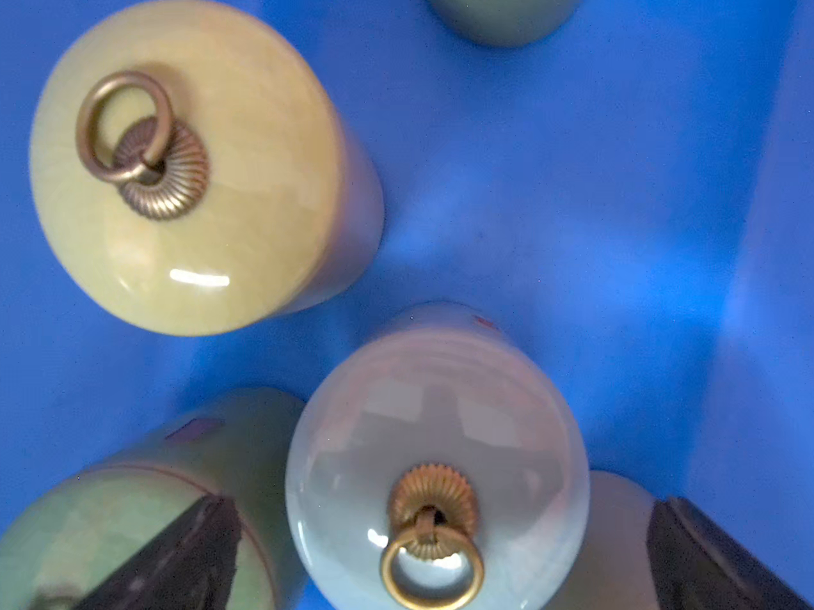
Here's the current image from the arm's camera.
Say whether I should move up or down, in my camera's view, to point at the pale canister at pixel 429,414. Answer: up
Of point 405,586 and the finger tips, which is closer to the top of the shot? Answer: the finger tips
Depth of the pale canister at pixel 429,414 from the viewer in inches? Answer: 4.2 inches
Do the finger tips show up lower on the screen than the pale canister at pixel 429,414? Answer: yes
